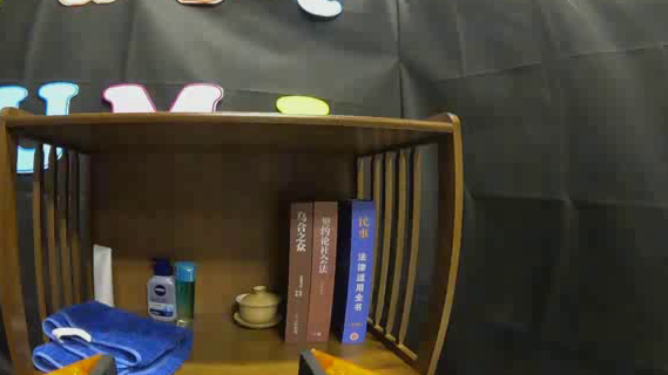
(1) What's the z-distance of the wooden cabinet @ 227,264 from the camera? Don't guess: give N/A if it isn't shown.
Solution: roughly 717 millimetres
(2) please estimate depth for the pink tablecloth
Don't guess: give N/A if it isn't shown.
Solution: N/A
(3) Tell me the distance between point 510,165 and point 476,106.
Solution: roughly 238 millimetres
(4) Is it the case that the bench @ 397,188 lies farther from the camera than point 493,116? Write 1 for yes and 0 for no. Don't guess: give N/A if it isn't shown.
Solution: N/A
